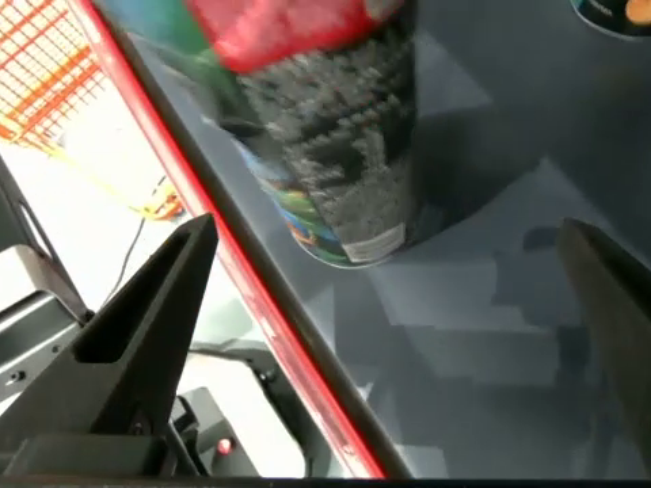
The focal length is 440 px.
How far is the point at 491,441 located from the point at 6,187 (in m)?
0.46

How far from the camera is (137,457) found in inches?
2.45

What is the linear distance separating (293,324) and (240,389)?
76.7 centimetres

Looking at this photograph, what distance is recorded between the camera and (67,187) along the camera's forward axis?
1.45 m

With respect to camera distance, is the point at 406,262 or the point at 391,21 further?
the point at 406,262

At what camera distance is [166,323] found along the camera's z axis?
92mm

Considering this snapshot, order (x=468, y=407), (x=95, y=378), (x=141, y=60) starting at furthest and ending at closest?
(x=141, y=60) > (x=468, y=407) > (x=95, y=378)

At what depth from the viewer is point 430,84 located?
25.0cm

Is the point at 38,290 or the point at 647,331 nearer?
the point at 647,331

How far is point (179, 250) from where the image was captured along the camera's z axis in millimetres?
110

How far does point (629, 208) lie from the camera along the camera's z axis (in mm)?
210

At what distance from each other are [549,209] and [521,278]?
0.04 metres

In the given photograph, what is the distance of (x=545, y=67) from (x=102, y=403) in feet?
0.87

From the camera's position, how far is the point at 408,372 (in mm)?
206

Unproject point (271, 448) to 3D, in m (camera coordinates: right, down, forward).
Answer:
(-0.102, 0.397, 0.871)

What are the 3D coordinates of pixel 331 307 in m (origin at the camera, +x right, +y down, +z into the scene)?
(0.004, 0.031, 0.222)

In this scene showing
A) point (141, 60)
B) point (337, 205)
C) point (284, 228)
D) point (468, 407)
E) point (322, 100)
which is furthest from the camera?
point (141, 60)

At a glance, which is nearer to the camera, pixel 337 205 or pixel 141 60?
pixel 337 205

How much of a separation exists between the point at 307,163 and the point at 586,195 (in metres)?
0.17

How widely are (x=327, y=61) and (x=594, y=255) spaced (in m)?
0.07

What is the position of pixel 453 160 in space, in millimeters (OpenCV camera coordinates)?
(69, -45, 234)

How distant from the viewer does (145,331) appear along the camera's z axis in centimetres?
8.4

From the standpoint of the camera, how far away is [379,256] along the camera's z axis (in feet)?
0.69
